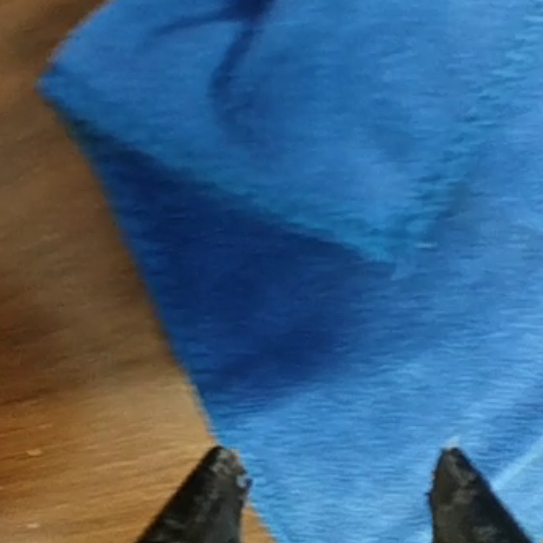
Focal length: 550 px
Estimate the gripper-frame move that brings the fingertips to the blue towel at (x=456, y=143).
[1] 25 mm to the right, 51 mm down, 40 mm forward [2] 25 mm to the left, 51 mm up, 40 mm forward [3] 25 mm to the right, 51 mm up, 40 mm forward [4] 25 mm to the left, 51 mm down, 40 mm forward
[3]

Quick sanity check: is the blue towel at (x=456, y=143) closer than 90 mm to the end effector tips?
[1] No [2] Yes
[2]

